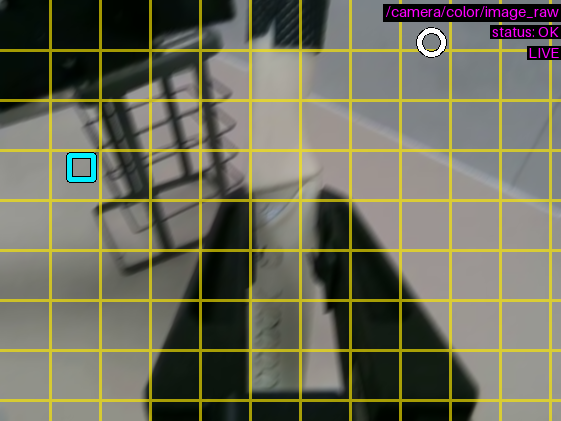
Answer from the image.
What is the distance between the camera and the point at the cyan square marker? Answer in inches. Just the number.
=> 21.3
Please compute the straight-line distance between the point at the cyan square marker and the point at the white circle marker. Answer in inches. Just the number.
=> 19.2
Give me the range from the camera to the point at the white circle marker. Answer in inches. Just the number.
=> 19.9
